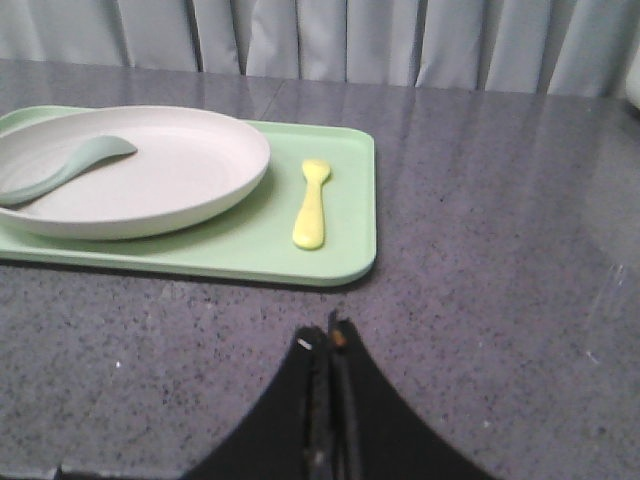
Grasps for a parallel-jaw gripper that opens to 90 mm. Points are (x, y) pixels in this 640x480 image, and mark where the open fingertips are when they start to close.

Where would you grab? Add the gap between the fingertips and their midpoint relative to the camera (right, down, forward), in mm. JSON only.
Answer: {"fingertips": [[291, 202], [335, 205]], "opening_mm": 36, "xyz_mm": [-3, -20, 396]}

